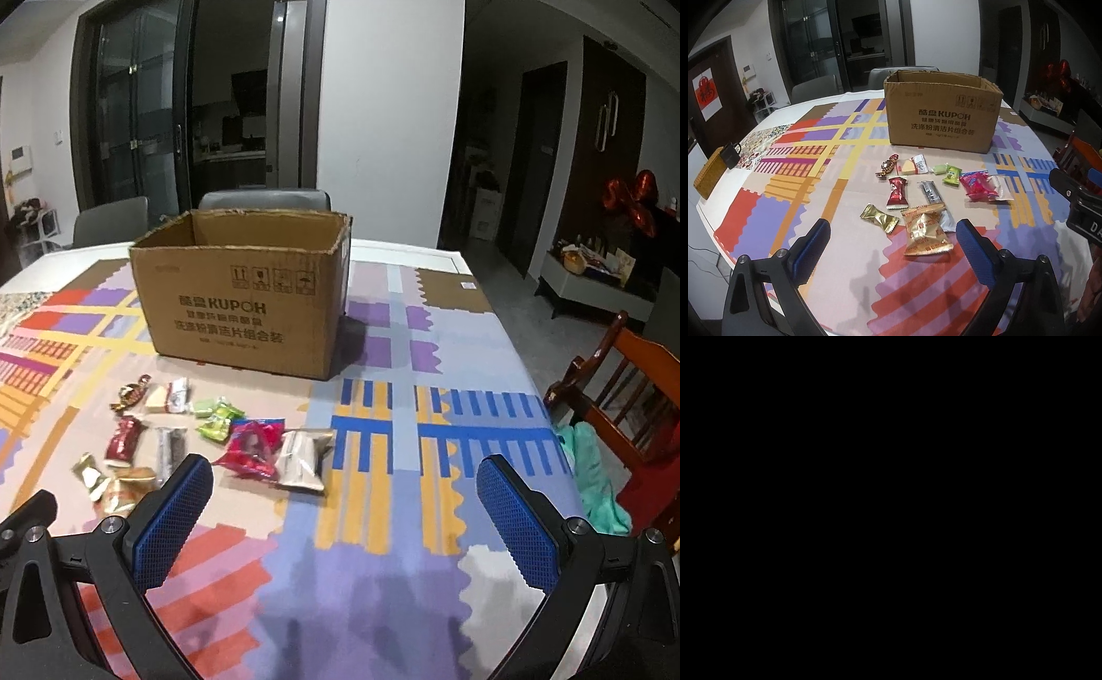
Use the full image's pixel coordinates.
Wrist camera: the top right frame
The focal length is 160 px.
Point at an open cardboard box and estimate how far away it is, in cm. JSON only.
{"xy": [943, 114], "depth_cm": 27.9}
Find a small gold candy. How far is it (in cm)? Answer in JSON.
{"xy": [878, 217], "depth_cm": 23.7}
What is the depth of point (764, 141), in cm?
52.5
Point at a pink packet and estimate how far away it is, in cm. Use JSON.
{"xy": [979, 186], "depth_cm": 22.8}
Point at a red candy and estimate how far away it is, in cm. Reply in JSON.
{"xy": [898, 193], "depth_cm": 25.4}
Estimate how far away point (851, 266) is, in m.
0.20
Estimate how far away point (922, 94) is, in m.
0.26
